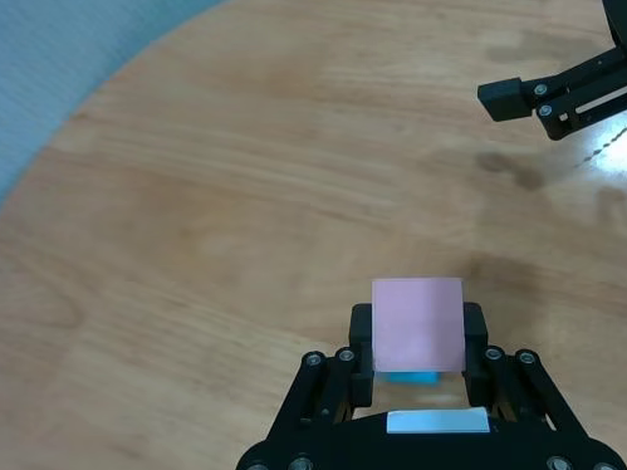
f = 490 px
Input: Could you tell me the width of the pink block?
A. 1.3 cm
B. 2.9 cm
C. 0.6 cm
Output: B
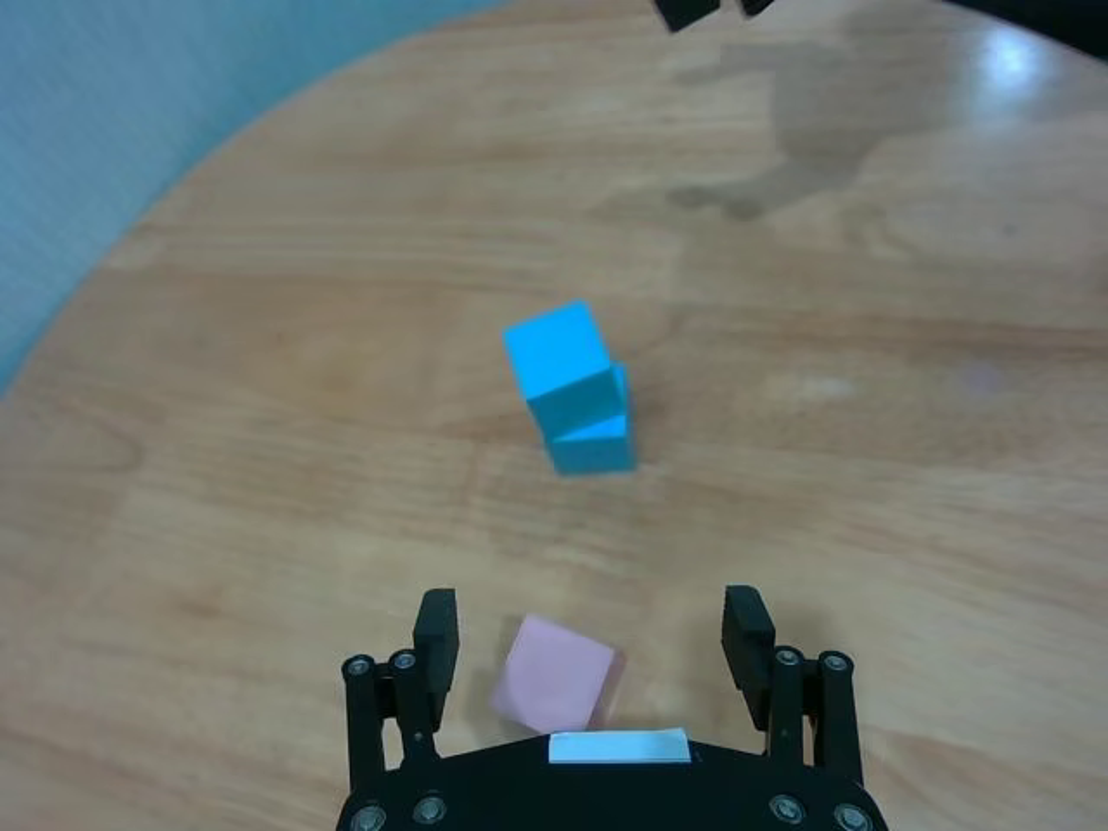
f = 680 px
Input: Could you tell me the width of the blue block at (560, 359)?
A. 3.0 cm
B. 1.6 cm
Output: A
